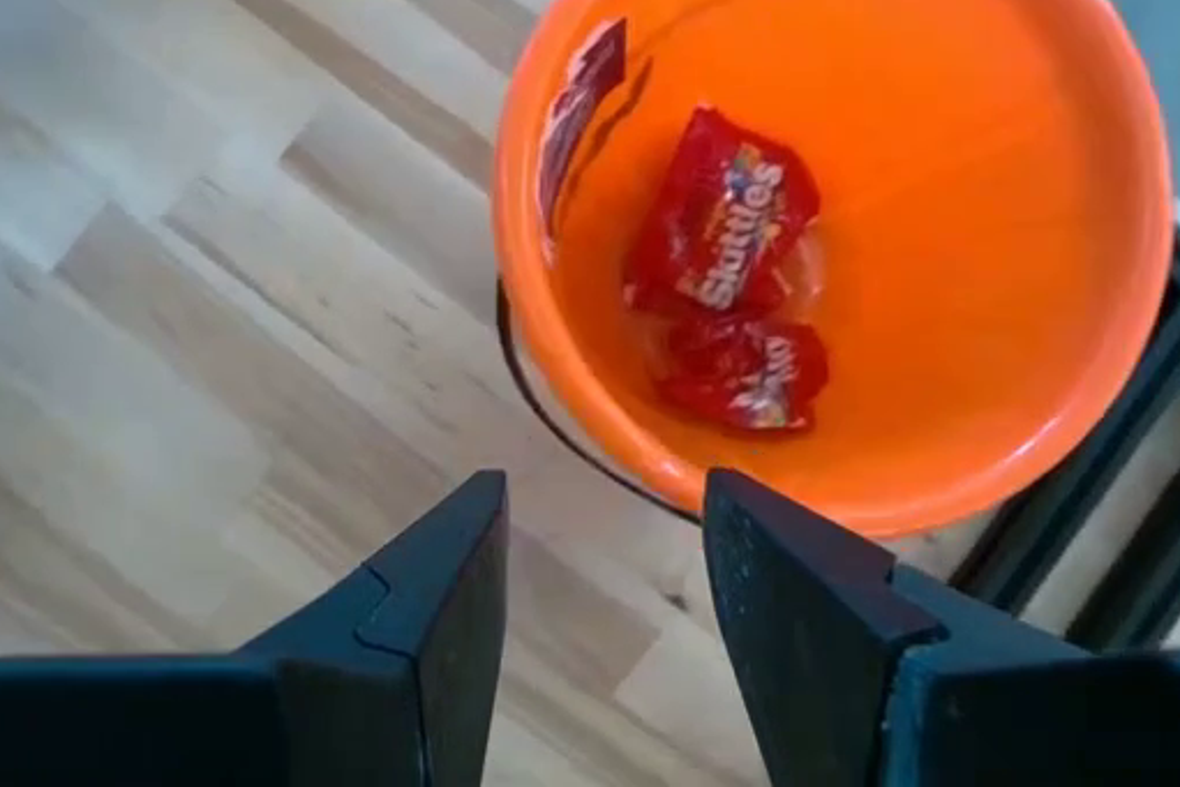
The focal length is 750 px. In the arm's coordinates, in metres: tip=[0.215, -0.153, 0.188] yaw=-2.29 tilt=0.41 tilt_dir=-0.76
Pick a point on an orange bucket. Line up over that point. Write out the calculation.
Orange bucket: at (832, 234)
Where the gripper would land: (564, 440)
Error right in the picture ≈ 0.105 m
Error up in the picture ≈ 0.083 m
Picture right, in the arm's axes = (cos(yaw), sin(yaw)) = (cos(-2.29), sin(-2.29)) = (-0.659, -0.752)
Picture up, in the arm's axes = (-sin(yaw), cos(yaw)) = (0.752, -0.659)
Move = error right × picture right + error up × picture up = 0.105 × (-0.659, -0.752) + 0.083 × (0.752, -0.659) = (-0.007, -0.134) m
Goal = tip + move = (0.215, -0.153) + (-0.007, -0.134) = (0.208, -0.287) m
Distance to move = √((-0.007)² + (-0.134)²) = 0.134 m
Lined up already (within 0.02 m)? 0.134 ≥ 0.02, so no
